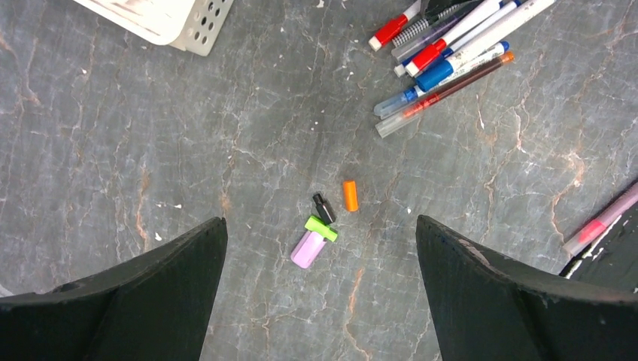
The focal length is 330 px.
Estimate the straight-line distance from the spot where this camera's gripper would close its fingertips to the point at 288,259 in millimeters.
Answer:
226

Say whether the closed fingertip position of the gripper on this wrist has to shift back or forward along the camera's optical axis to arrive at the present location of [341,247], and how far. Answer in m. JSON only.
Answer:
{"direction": "forward", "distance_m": 0.202}

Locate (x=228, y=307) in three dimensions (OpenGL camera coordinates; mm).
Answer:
(-112, -148, -379)

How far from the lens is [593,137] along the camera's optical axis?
12.00 inches

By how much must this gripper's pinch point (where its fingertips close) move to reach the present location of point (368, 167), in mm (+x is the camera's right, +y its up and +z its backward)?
(48, 33, -187)

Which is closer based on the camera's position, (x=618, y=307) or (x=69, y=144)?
(x=618, y=307)

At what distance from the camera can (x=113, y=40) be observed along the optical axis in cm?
35.5

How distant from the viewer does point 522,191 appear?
0.320 metres

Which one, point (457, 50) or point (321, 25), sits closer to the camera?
point (457, 50)

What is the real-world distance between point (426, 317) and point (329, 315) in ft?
0.346

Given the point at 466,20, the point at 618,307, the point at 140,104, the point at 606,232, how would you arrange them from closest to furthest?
the point at 618,307 < the point at 466,20 < the point at 606,232 < the point at 140,104

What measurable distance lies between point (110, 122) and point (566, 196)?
1.610 feet

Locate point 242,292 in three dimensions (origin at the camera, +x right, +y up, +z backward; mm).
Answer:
(-94, -129, -374)

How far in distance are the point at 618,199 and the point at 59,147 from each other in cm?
60.0

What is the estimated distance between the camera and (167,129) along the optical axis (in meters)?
0.360

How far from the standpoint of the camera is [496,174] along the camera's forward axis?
0.321 meters

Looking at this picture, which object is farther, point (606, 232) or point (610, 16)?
point (606, 232)

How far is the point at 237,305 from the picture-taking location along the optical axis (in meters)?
0.377

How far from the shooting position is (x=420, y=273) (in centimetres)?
34.4

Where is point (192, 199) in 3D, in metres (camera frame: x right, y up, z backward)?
(-0.149, -0.021, -0.367)

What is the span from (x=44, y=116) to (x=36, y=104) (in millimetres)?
17

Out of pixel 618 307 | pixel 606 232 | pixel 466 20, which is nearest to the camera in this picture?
pixel 618 307

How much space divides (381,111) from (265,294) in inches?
9.39

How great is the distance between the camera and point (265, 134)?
0.347 m

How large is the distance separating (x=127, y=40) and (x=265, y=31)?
15.7cm

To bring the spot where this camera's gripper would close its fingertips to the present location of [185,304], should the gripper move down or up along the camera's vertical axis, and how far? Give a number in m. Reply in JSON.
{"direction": "down", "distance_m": 0.021}

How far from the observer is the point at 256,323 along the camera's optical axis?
377 millimetres
